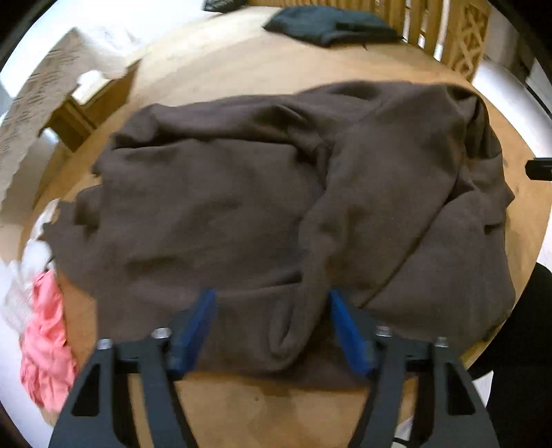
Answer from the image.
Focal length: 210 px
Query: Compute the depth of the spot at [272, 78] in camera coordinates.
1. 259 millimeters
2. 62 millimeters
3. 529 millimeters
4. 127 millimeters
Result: 1
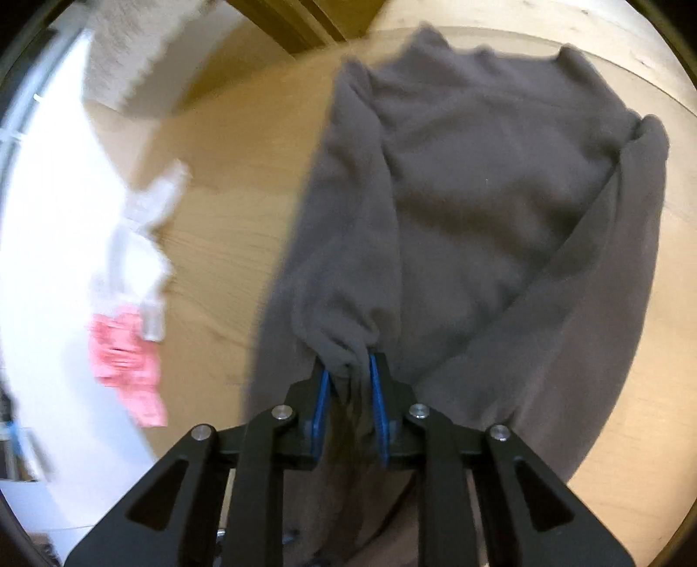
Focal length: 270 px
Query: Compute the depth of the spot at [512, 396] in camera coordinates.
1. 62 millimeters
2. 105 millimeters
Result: 2
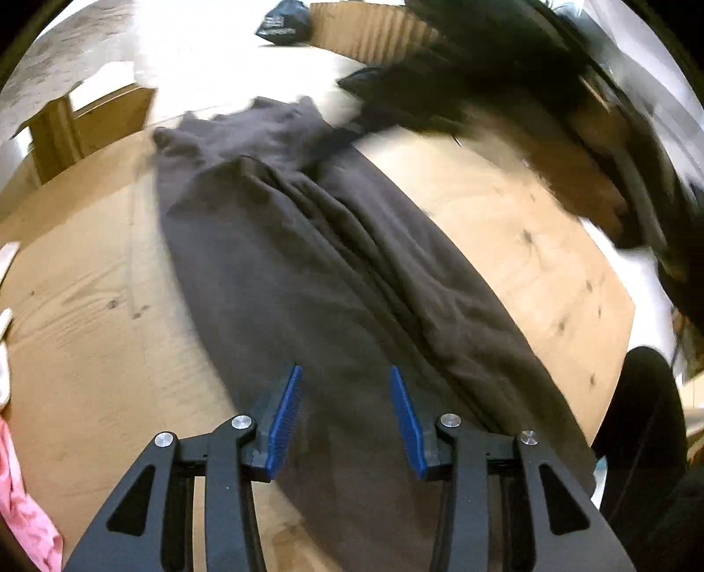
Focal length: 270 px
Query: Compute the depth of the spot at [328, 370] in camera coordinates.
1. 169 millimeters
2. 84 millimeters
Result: 1
